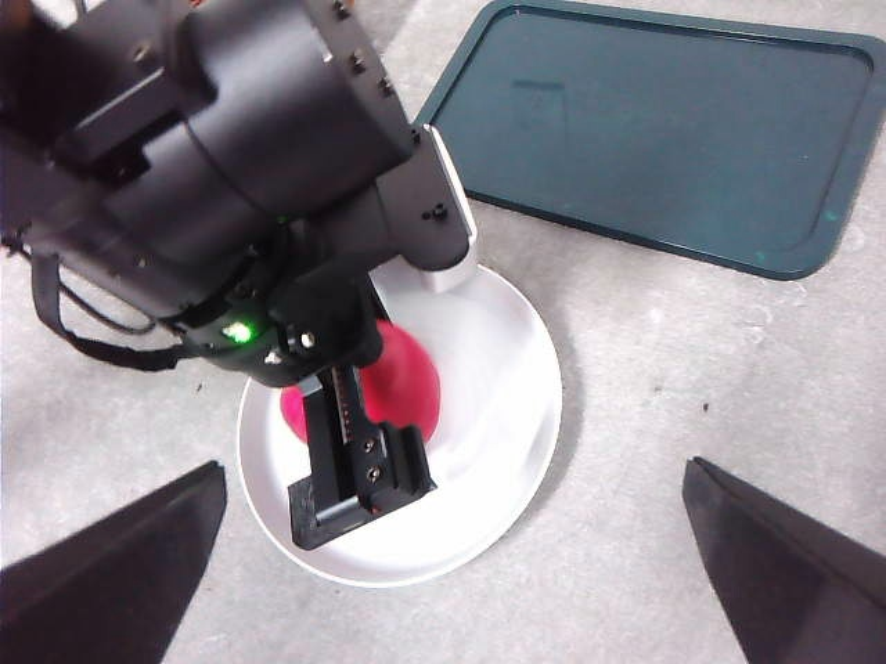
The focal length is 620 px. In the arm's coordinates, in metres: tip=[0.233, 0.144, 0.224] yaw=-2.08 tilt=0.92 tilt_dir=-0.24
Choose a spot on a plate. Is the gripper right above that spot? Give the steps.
Plate: at (512, 415)
Where the gripper would land: (596, 594)
Gap right in the picture: about -0.033 m
Gap up in the picture: about 0.086 m
Picture right, in the arm's axes = (cos(yaw), sin(yaw)) = (cos(-2.08), sin(-2.08)) = (-0.487, -0.873)
Picture up, in the arm's axes = (-sin(yaw), cos(yaw)) = (0.873, -0.487)
Move = gap right * picture right + gap up * picture up = -0.033 * (-0.487, -0.873) + 0.086 * (0.873, -0.487) = (0.091, -0.013) m
New position = tip + move = (0.233, 0.144) + (0.091, -0.013) = (0.324, 0.131) m
Length of the move = sqrt(0.091^2 + (-0.013)^2) = 0.092 m
Lined up (within 0.02 m)? 0.092 >= 0.02, so no
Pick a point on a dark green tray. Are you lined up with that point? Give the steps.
Dark green tray: at (652, 126)
Where the gripper would land: (596, 594)
Gap right in the picture: about 0.063 m
Gap up in the picture: about 0.260 m
Picture right, in the arm's axes = (cos(yaw), sin(yaw)) = (cos(-2.08), sin(-2.08)) = (-0.487, -0.873)
Picture up, in the arm's axes = (-sin(yaw), cos(yaw)) = (0.873, -0.487)
Move = gap right * picture right + gap up * picture up = 0.063 * (-0.487, -0.873) + 0.260 * (0.873, -0.487) = (0.196, -0.182) m
New position = tip + move = (0.233, 0.144) + (0.196, -0.182) = (0.429, -0.038) m
Length of the move = sqrt(0.196^2 + (-0.182)^2) = 0.267 m
Lined up (within 0.02 m)? 0.267 >= 0.02, so no
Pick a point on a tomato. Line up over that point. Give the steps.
Tomato: at (404, 378)
Where the gripper would land: (596, 594)
Gap right in the picture: about -0.073 m
Gap up in the picture: about 0.091 m
Picture right, in the arm's axes = (cos(yaw), sin(yaw)) = (cos(-2.08), sin(-2.08)) = (-0.487, -0.873)
Picture up, in the arm's axes = (-sin(yaw), cos(yaw)) = (0.873, -0.487)
Move = gap right * picture right + gap up * picture up = -0.073 * (-0.487, -0.873) + 0.091 * (0.873, -0.487) = (0.115, 0.019) m
New position = tip + move = (0.233, 0.144) + (0.115, 0.019) = (0.348, 0.163) m
Length of the move = sqrt(0.115^2 + 0.019^2) = 0.117 m
Lined up before the move (within 0.02 m)? 0.117 >= 0.02, so no
